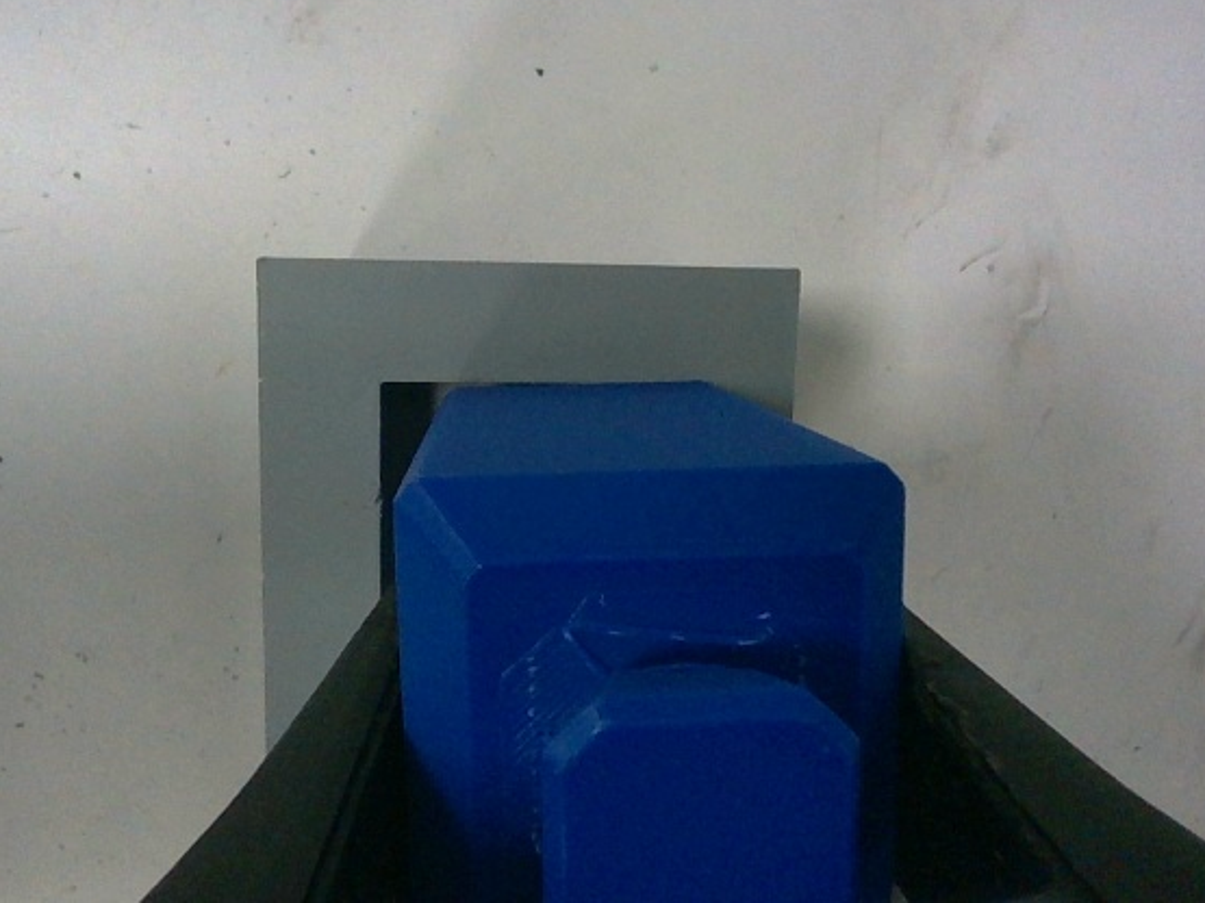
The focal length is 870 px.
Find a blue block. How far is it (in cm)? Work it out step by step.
Pixel: (595, 532)
Edges: (402, 642), (899, 642)
Size in the image = 899 - 402 = 497 px
Actual size ≈ 4.5 cm
Distance from the camera = focal length * actual size / size in the image = 870 * 4.5 / 497 = 7.9 cm
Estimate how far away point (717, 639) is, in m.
0.073
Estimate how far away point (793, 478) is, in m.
0.077
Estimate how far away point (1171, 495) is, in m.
0.237
